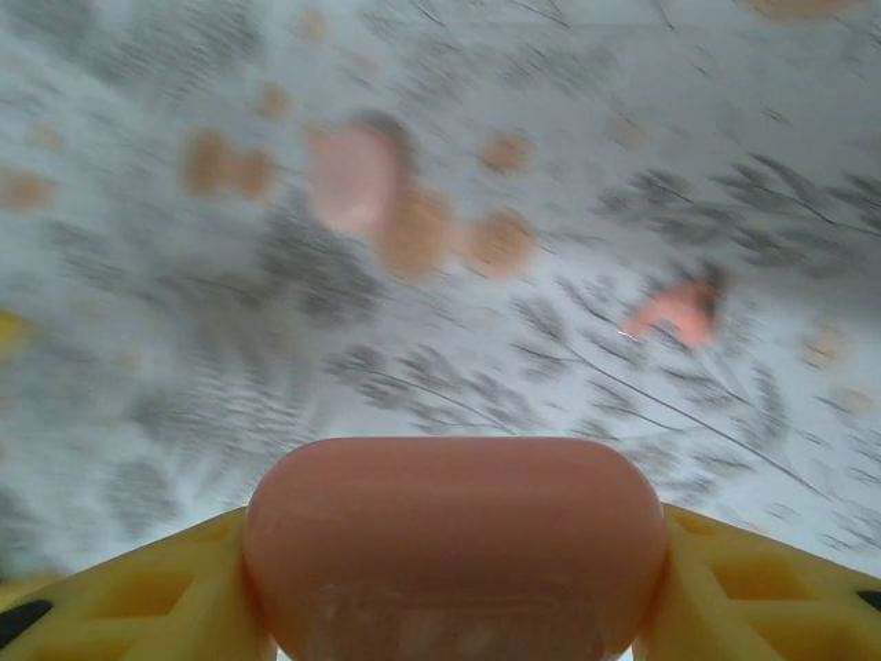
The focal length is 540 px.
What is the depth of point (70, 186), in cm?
36.3
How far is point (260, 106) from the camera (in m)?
0.28
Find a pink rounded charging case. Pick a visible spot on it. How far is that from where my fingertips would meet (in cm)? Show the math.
Where the fingertips would meet: at (451, 534), depth ~ 9.3 cm
Pink rounded charging case: at (395, 550), depth ~ 6.5 cm
Ahead = object depth - fingertip depth = 6.5 - 9.3 = -2.8 cm
Right of the fingertips ~ -0.7 cm
Down from the fingertips ~ -0.9 cm
Straight-line distance = sqrt(ahead**2 + right**2 + down**2) = sqrt((-2.8)**2 + (-0.7)**2 + (-0.9)**2) = 3.0 cm
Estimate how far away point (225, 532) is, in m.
0.08
